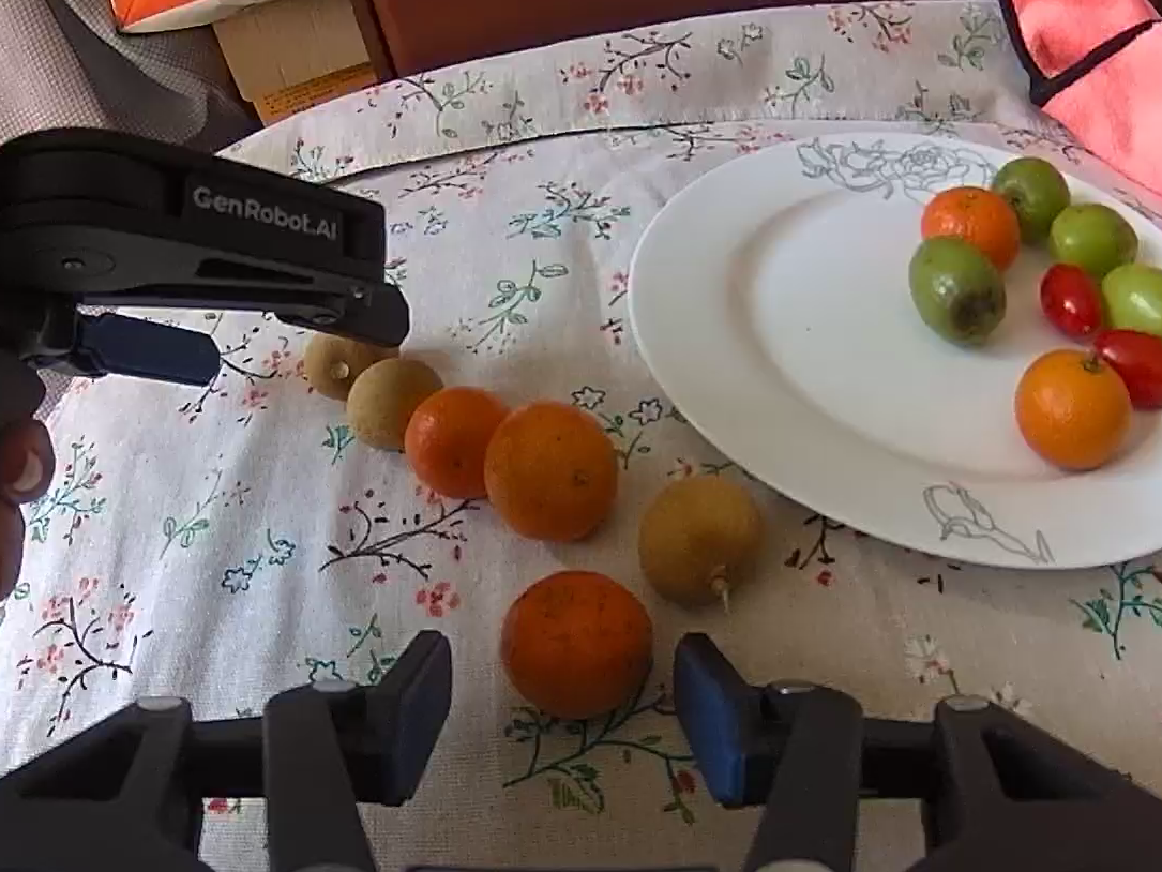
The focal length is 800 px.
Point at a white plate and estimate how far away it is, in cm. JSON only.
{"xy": [784, 343], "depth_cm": 22.5}
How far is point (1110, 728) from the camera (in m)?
0.136
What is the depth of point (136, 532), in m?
0.238
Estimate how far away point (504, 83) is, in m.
0.345
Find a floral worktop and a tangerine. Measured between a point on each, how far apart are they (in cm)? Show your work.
Floral worktop: pixel (1142, 690), depth ≈ 14.0 cm
Tangerine: pixel (575, 643), depth ≈ 15.4 cm
Difference across the image ≈ 12.9 cm
Depth difference = 15.4 - 14.0 = 1.4 cm
Distance = sqrt(difference across the image^2 + depth difference^2) = sqrt(12.9^2 + 1.4^2) = 13.0 cm
